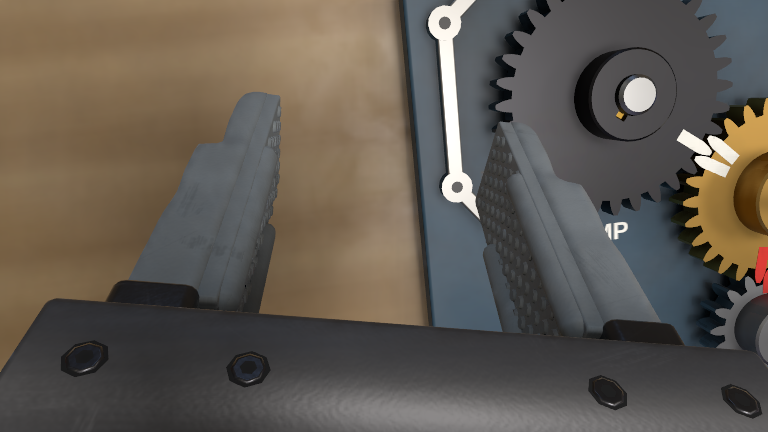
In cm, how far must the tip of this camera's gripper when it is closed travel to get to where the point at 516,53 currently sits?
13.6

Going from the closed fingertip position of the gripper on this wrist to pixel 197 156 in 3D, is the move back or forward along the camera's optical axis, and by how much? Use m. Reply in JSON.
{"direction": "back", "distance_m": 0.042}

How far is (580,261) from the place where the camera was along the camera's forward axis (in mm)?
100

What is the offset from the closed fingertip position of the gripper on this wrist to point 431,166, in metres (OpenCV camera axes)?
(0.024, -0.007, 0.123)

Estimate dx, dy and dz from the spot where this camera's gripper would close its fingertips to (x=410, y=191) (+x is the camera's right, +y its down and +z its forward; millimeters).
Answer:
(15, 5, 144)

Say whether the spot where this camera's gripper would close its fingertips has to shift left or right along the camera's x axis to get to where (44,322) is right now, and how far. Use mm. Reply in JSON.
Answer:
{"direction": "left", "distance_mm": 40}

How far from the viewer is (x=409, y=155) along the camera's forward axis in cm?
29.2

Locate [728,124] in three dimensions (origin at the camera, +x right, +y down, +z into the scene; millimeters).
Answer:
(172, -46, 265)

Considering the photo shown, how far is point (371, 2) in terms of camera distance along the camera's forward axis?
27.4cm

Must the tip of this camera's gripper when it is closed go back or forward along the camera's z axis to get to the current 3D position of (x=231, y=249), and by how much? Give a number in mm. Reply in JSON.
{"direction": "back", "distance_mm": 62}

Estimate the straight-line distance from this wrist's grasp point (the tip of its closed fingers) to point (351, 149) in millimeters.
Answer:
138

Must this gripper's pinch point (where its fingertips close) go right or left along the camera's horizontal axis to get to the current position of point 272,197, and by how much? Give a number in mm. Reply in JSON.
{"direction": "left", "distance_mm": 29}

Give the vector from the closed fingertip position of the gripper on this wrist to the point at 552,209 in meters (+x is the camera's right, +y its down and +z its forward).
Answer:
(0.036, 0.017, -0.038)

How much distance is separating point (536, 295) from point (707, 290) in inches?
9.89

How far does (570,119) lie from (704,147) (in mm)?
72

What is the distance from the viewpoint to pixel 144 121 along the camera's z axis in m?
0.276

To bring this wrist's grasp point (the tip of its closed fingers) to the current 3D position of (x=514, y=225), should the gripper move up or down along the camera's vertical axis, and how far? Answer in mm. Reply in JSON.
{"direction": "down", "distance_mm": 21}

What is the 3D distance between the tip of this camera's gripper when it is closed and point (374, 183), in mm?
141

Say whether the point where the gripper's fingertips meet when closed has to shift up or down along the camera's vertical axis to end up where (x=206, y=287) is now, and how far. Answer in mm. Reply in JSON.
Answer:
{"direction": "down", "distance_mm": 30}

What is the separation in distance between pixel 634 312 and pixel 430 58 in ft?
0.652
